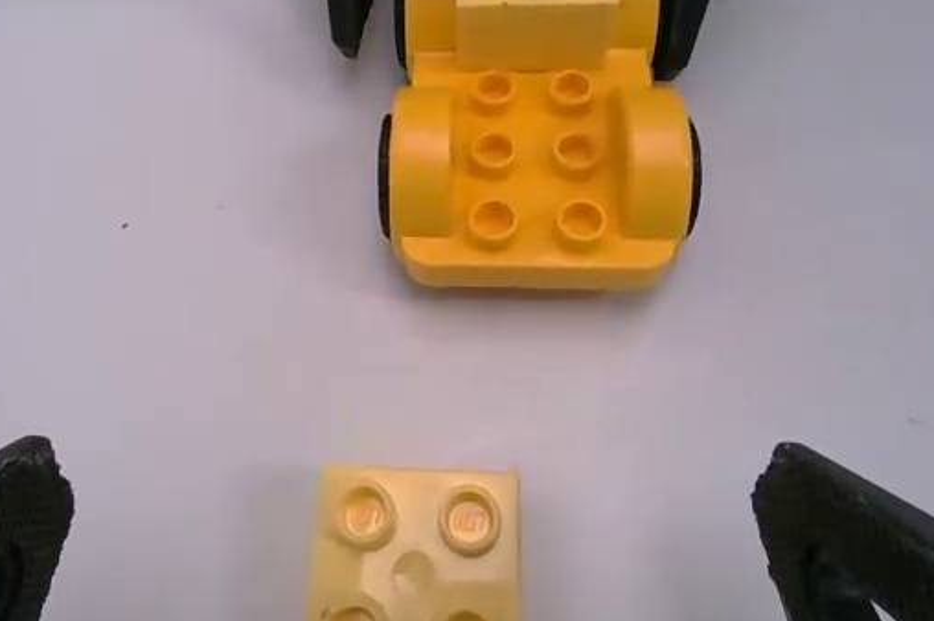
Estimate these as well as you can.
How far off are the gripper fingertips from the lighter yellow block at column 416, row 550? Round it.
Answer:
~2 centimetres
